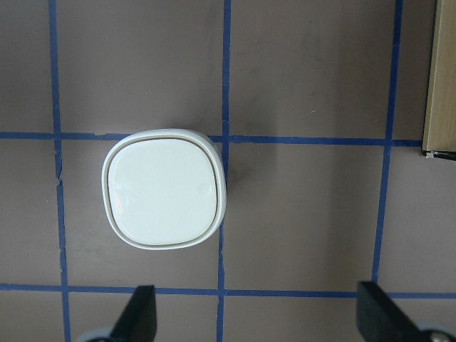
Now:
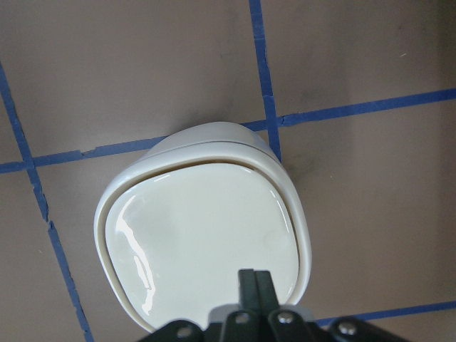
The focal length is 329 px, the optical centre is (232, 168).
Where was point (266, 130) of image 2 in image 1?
[221, 143]
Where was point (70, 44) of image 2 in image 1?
[106, 65]
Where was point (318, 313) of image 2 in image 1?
[238, 285]
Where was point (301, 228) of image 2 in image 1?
[219, 185]
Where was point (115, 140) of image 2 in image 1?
[120, 131]
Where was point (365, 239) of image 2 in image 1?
[278, 231]
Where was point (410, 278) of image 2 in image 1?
[307, 268]
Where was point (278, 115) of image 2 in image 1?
[230, 134]
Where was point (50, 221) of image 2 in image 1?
[60, 180]
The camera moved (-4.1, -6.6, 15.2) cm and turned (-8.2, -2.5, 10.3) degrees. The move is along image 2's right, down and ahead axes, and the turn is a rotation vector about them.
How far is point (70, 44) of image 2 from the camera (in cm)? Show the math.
In image 1: (106, 65)
Lens distortion: small
Corrected for the turn = (106, 65) rotated by (8.2, 2.5, -10.3) degrees = (95, 38)
Disparity in x = 95 − 70 = 25 px
Pixels from centre = 95 − 232 = -137 px
Depth = (focal length × move right − pixels from centre × move ahead) / disparity = (329 × (-4.1) − (-137) × 15.2) / 25 = (-1348.9 − (-2082.4)) / 25 = 733.5 / 25 = 29.3 cm
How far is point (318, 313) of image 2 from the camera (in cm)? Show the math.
In image 1: (238, 285)
Lens distortion: small
Corrected for the turn = (238, 285) rotated by (8.2, 2.5, -10.3) degrees = (268, 231)
Disparity in y = 231 − 313 = -82 px
Pixels from centre = 231 − 168 = 63 px
Depth = (focal length × move down − pixels from centre × move ahead) / disparity = (329 × (-6.6) − 63 × 15.2) / (-82) = (-2171.4 − 957.6) / (-82) = -3129 / (-82) = 38.2 cm
